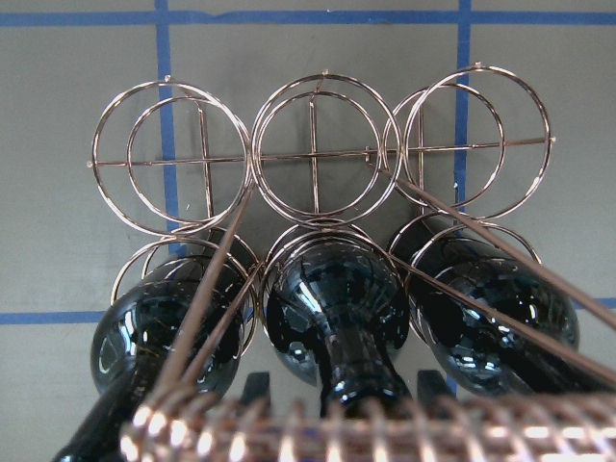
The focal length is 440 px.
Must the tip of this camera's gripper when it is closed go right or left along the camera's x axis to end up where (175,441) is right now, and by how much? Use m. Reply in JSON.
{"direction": "left", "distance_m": 0.044}

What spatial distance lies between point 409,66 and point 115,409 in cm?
31.5

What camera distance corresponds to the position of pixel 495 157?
14.63 inches

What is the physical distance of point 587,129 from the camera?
1.217 feet

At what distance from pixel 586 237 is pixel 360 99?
231 millimetres

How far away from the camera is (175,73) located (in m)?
0.350

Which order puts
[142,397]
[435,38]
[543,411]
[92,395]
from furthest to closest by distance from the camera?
1. [92,395]
2. [435,38]
3. [142,397]
4. [543,411]

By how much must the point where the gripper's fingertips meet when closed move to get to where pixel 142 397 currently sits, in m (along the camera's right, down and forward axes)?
(-0.073, 0.002, 0.002)

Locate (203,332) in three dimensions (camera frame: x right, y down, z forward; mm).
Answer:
(-52, 50, 211)

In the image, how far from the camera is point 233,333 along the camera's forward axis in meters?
0.226

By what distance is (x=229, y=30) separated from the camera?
13.65 inches

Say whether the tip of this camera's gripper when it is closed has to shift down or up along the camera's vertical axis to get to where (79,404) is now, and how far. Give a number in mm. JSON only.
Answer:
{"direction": "down", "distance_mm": 96}

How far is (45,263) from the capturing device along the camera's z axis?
0.370 metres

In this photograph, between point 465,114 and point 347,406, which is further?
point 465,114

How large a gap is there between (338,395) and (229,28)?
0.306 metres

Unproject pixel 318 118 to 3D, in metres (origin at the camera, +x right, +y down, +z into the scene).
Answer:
(0.003, -0.088, 0.361)

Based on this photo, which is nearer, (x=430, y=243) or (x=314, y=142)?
(x=430, y=243)

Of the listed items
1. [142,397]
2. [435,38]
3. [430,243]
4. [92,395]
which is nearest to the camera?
[142,397]

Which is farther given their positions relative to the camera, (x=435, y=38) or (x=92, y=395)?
(x=92, y=395)

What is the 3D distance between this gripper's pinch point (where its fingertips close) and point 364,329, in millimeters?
25

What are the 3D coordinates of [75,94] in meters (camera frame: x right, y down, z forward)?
(-0.188, -0.105, 0.349)

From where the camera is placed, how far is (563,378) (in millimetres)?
163

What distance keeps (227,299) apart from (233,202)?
12.6 cm

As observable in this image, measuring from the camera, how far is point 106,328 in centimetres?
21.3

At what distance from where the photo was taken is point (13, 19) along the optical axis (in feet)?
1.111

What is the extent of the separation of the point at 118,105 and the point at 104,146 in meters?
0.035

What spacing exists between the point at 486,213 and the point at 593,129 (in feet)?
0.368
